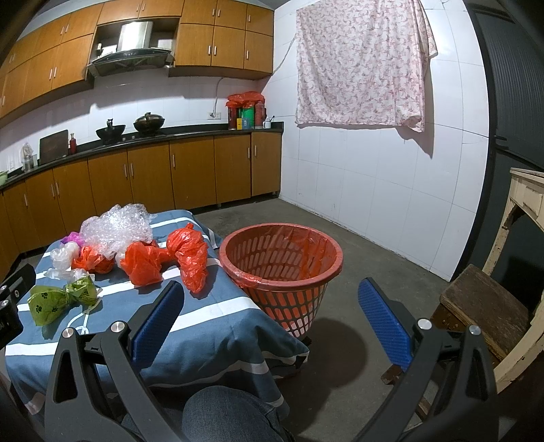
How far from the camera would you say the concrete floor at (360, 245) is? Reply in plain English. The camera's distance to the concrete floor at (360, 245) comes out to 1.364 m.
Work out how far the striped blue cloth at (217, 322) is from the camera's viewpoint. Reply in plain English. From the viewpoint of this photo, the striped blue cloth at (217, 322) is 0.298 m away.
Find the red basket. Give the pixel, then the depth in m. (282, 258), 0.646 m
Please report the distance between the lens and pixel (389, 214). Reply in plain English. Pixel (389, 214) appears at a camera distance of 1.194 m.
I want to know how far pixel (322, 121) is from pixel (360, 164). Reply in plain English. As the crow flies, pixel (322, 121) to pixel (360, 164) is 0.451 m.
